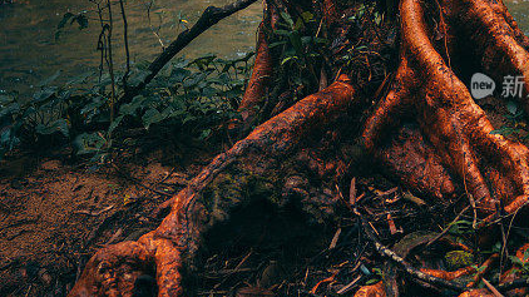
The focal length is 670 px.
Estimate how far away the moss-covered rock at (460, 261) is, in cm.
292.4
